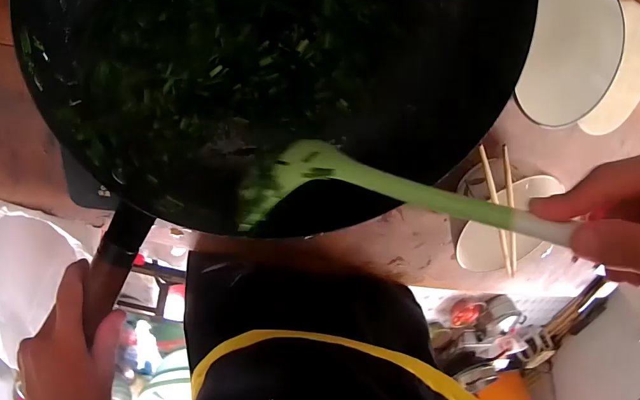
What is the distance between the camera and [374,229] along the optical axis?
48.3 centimetres

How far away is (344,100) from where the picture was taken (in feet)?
1.010

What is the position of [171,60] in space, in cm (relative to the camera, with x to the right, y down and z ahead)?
(-10.0, -9.3, 23.8)

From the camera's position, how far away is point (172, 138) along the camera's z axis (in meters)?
0.279

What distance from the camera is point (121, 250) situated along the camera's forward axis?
232 mm

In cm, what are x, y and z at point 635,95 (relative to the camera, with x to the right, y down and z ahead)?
(47.4, -13.9, 42.7)

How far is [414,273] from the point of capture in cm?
56.4

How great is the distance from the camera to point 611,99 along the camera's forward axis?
428 mm

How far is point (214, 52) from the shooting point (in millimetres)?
254

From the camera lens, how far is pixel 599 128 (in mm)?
457

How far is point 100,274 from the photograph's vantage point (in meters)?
0.229
